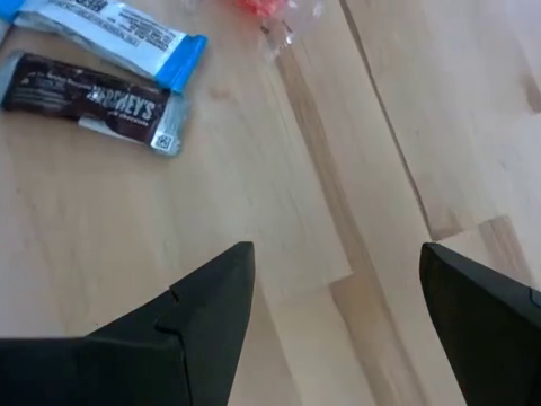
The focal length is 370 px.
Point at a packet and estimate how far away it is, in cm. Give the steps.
Location: (50, 88)
Edges: (83, 127), (98, 72)
Size in the image = √((98 − 83)² + (127 − 72)²) = 57 px
Actual size ≈ 2.7 cm
Distance from the camera = focal length × actual size / size in the image = 370 × 2.7 / 57 = 17.5 cm
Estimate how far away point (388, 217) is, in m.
0.18
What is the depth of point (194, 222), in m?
0.17
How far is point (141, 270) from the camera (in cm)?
17.1
